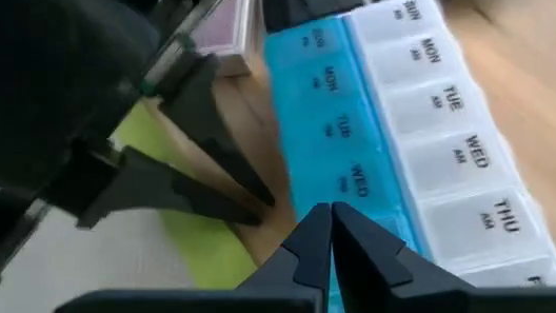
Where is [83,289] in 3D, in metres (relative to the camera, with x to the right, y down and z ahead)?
(-0.103, 0.071, 0.186)

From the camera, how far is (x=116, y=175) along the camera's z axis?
0.125m

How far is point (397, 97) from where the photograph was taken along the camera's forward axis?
14.9 cm

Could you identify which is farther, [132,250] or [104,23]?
[132,250]

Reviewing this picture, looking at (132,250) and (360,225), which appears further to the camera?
(132,250)

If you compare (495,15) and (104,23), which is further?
(495,15)

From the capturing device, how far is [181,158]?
201 millimetres

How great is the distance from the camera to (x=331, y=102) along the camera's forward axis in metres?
0.156

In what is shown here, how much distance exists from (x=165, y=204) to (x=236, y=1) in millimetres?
139

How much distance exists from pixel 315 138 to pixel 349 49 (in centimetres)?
5.0

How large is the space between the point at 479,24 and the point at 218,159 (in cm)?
15.8

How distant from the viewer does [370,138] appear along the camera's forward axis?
0.144m

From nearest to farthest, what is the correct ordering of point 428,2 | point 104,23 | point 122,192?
point 104,23 → point 122,192 → point 428,2

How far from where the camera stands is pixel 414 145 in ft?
0.455

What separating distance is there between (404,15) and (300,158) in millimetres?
89

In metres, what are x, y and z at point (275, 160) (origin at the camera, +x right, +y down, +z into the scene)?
(-0.001, 0.002, 0.184)

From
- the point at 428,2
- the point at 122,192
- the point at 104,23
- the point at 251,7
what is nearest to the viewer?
the point at 104,23

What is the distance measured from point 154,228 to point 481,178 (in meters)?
0.162

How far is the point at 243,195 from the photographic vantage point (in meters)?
0.182

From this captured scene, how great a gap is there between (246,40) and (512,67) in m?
0.144

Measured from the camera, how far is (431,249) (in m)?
0.122

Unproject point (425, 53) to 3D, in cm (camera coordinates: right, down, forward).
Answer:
(6.9, -4.8, 15.3)

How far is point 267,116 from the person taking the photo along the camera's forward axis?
7.70 inches
